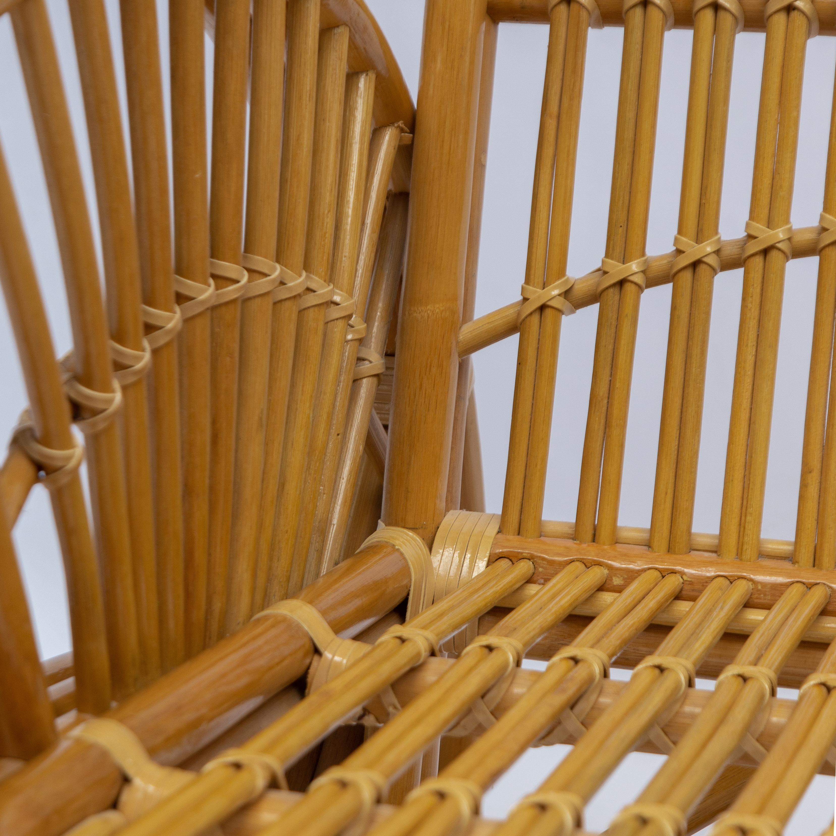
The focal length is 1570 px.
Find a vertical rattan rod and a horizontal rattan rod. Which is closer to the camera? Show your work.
Vertical rattan rod: at (312, 306), depth: about 69.8 cm
Horizontal rattan rod: at (589, 282), depth: about 78.2 cm
Depths: 69.8 < 78.2
Answer: vertical rattan rod
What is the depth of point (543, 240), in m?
0.785
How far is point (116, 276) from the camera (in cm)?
56.4
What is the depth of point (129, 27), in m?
0.564
